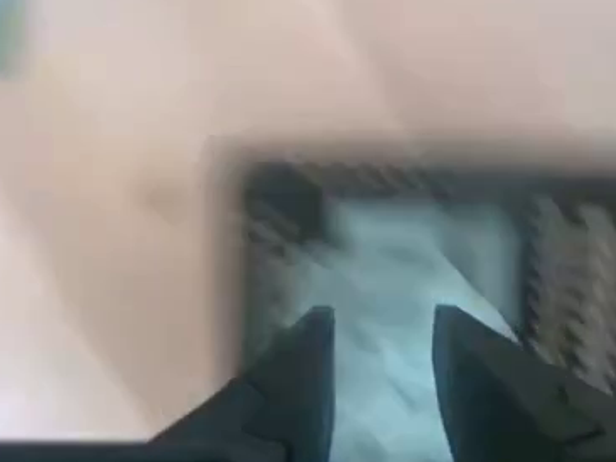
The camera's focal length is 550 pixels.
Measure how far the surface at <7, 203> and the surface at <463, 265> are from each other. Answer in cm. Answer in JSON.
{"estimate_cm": 16.6}
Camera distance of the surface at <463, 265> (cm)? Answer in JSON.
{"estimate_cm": 19.0}
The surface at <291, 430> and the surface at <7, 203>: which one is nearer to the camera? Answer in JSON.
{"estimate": "surface at <291, 430>"}
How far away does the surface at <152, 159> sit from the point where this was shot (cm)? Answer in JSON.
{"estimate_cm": 20.1}
